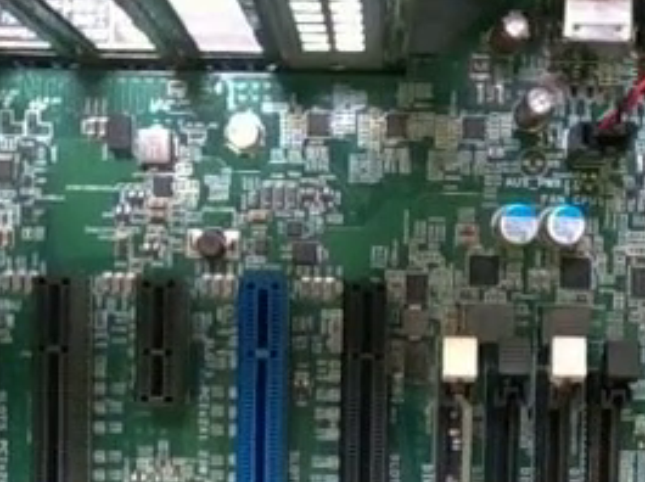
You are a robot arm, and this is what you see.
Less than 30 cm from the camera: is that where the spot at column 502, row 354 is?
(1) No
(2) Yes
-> 2
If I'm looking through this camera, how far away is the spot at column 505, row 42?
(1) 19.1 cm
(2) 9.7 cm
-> 1
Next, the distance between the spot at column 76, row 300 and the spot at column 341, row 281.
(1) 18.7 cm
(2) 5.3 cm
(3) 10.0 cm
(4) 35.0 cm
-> 2
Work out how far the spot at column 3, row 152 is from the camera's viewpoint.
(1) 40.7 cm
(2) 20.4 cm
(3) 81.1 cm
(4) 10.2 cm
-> 2
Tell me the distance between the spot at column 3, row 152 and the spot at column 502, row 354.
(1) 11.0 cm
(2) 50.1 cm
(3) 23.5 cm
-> 1
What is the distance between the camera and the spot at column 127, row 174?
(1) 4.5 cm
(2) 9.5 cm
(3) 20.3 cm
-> 3
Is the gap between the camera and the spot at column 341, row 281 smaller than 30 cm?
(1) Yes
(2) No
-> 1
